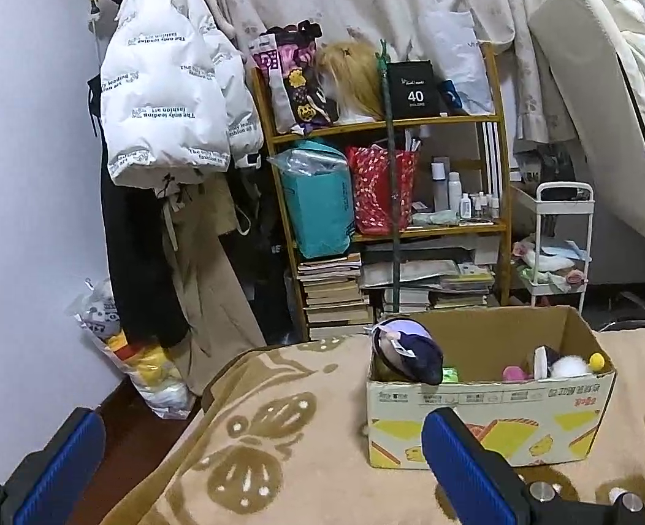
Is the surface at (x=225, y=247) nearer the camera than the surface at (x=178, y=175) is?
[A] Yes [B] No
=> [B] No
Distance of the surface at (x=349, y=364) from the lens?
[A] 79.4cm [B] 117.2cm [C] 173.0cm [D] 53.8cm
=> [D] 53.8cm
What is the true 3D distance from the surface at (x=404, y=96) to the surface at (x=582, y=360)?
[A] 87.4cm [B] 139.3cm
=> [A] 87.4cm
Out of the surface at (x=582, y=360) and the surface at (x=466, y=34), which is closer in?
[A] the surface at (x=582, y=360) [B] the surface at (x=466, y=34)
=> [A] the surface at (x=582, y=360)
Find the distance between the surface at (x=365, y=5) and the camera.
[A] 70.3cm [B] 223.6cm [C] 152.0cm [D] 103.4cm
=> [D] 103.4cm
